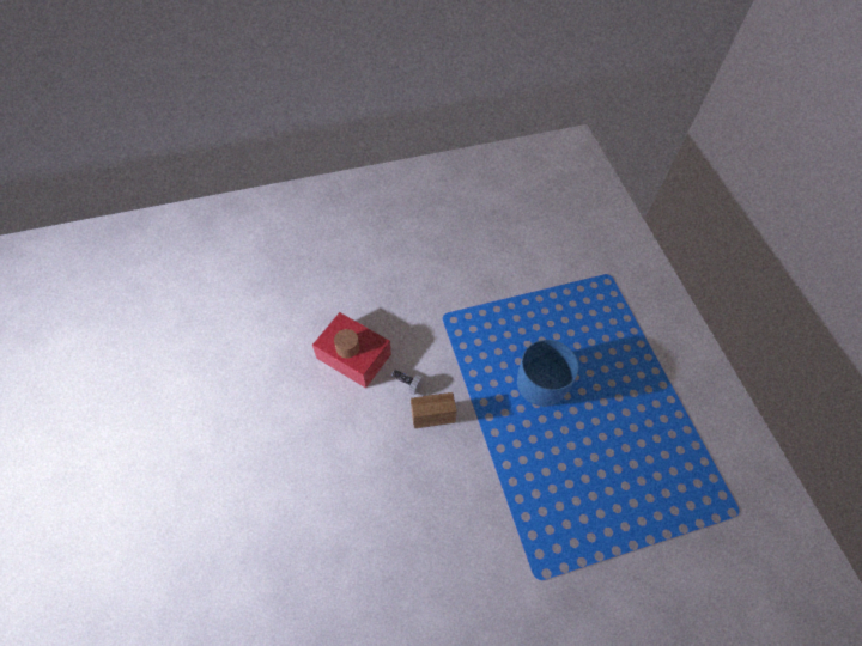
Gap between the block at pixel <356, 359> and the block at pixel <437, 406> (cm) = 6.8
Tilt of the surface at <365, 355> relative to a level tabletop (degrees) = 1
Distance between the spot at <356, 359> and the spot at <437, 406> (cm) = 12.4
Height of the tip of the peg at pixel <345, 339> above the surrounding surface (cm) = 2.3
